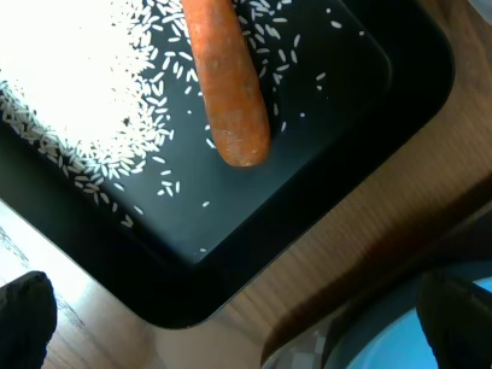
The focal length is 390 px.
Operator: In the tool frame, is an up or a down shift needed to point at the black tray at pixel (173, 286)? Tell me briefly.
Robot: Go down.
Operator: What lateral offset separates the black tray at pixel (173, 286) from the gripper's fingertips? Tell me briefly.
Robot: My estimate is 33 mm left.
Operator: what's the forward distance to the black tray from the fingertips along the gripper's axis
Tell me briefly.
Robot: Looks like 91 mm.
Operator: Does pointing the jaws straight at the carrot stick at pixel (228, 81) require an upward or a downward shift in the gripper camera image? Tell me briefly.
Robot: Direction: up.
